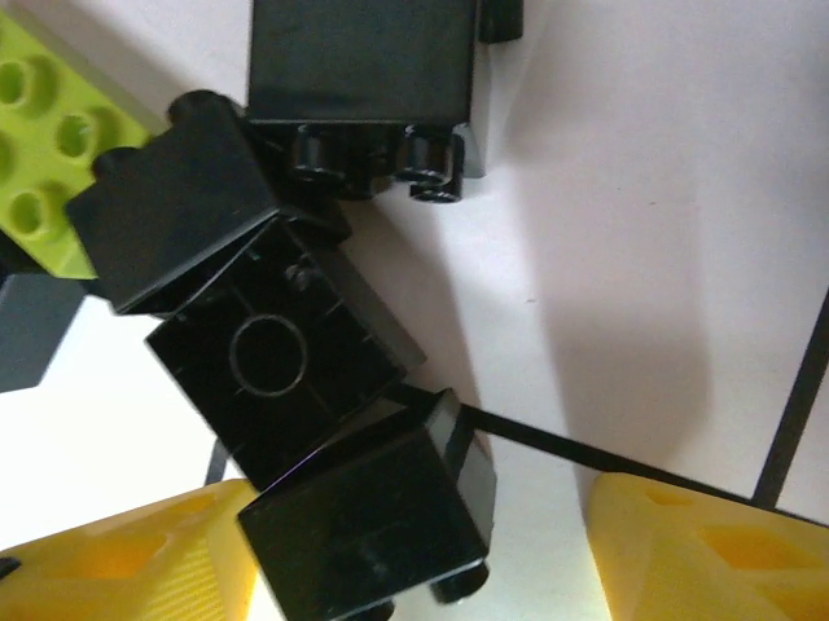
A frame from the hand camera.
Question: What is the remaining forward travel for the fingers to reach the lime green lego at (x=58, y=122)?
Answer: Approximately 27 millimetres

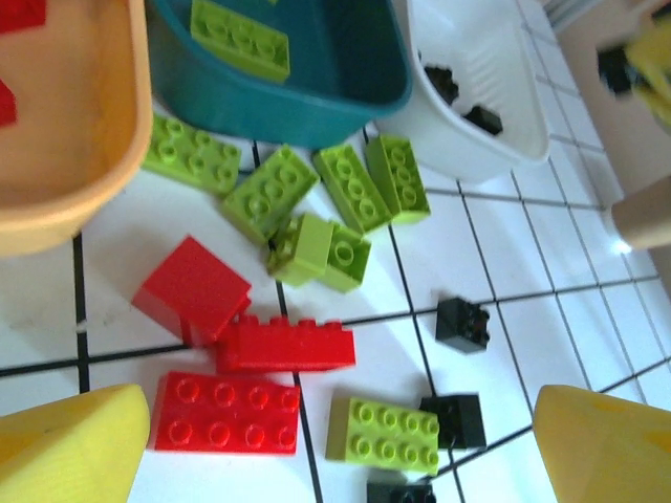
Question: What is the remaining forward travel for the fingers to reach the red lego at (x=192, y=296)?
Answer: Approximately 84 millimetres

